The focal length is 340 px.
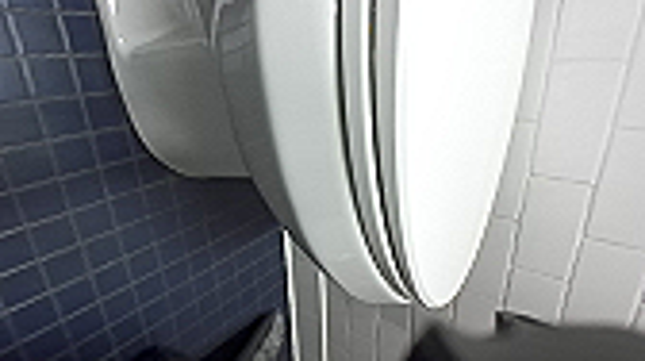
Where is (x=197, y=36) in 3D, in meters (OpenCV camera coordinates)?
(-0.150, -0.193, 0.430)

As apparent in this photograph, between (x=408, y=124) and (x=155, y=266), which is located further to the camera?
(x=155, y=266)

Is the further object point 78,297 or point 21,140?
point 78,297

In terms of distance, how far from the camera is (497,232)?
0.572 metres

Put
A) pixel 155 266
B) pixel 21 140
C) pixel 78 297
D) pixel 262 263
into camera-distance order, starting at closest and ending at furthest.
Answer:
pixel 21 140
pixel 78 297
pixel 155 266
pixel 262 263

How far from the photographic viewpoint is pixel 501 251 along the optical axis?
57.7 cm

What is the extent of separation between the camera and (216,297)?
28.66 inches

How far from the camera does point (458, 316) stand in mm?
662

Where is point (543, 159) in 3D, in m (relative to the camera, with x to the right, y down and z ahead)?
(0.331, -0.046, 0.503)

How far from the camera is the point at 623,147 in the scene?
448 mm

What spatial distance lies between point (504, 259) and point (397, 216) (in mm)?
435

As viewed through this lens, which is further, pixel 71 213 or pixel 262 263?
pixel 262 263

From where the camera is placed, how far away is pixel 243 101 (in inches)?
10.34

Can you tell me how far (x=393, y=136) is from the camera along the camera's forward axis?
0.210m

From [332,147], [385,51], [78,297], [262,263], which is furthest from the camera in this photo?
[262,263]

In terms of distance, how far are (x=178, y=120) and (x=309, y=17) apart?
1.105 ft

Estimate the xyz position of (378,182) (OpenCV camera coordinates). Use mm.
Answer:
(41, -5, 235)

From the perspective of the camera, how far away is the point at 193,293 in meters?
0.681

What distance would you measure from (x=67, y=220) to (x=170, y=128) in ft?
0.639

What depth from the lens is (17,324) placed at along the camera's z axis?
458mm

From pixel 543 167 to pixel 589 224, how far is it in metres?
0.103

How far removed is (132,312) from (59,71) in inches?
15.41

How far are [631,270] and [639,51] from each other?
29.3cm
